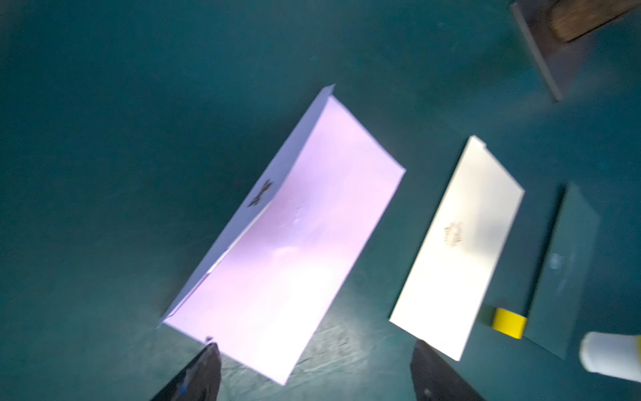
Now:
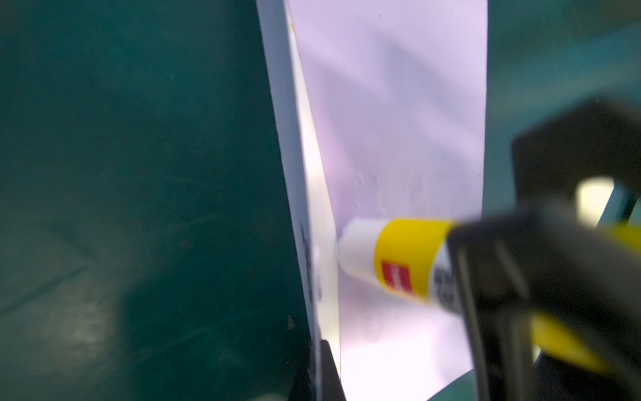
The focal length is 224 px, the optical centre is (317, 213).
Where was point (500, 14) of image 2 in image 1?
[367, 109]
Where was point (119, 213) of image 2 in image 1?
[184, 230]
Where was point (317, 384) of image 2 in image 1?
moved
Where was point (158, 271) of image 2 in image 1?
[197, 252]
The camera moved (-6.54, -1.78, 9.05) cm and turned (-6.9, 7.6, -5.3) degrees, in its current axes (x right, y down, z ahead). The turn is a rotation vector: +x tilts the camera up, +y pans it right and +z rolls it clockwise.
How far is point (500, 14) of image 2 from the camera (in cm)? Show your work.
In image 1: (367, 109)
Lens distortion: small, but non-square pixels can throw off triangulation
Estimated depth: about 11.7 cm
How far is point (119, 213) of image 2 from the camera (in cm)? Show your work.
In image 1: (184, 230)
Lens distortion: small
With the camera's turn undone = (184, 230) rotated by (6.9, -7.6, 5.3) degrees = (140, 188)
Shift in y = 188 - 213 = -25 px
Pixels from centre = 188 - 213 = -25 px
Depth = (focal length * move down - pixels from centre * move ahead) / shift = (224 * (-1.78) - (-25) * 9.05) / (-25) = (-398.72 - (-226.25)) / (-25) = -172.47 / (-25) = 6.9 cm
